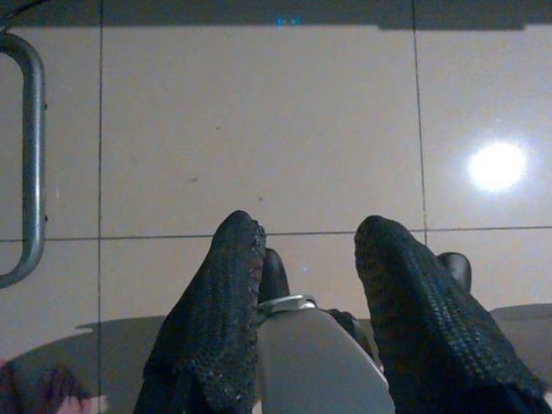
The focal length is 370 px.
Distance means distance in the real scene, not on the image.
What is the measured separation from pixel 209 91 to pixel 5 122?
1.130ft

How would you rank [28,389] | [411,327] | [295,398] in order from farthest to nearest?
[28,389]
[295,398]
[411,327]

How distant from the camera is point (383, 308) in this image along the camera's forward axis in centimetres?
7.9

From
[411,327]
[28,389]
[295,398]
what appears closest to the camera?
[411,327]

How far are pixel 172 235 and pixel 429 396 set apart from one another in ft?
1.96

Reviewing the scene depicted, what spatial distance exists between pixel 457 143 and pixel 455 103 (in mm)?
73

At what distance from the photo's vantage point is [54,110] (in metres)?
0.62

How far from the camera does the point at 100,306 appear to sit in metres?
0.61

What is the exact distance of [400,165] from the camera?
639 mm

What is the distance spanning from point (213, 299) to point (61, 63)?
72.1cm

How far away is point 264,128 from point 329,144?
0.382ft

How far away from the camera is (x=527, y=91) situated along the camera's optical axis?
65.1 centimetres

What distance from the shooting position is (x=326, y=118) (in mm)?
638

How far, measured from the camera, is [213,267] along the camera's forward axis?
7.4 cm

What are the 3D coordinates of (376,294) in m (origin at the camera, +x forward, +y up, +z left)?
(0.083, -0.020, -0.023)

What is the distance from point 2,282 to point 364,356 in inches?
25.03

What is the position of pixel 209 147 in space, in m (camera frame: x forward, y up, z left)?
(0.629, 0.104, 0.116)

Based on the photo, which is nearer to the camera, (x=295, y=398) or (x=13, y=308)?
(x=295, y=398)

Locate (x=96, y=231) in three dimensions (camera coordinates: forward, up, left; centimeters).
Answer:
(61.2, -4.1, 30.4)

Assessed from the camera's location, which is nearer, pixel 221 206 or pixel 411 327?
pixel 411 327

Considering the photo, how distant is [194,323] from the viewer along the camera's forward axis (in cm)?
6.3

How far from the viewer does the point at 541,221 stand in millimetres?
641

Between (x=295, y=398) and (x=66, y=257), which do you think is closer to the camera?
(x=295, y=398)
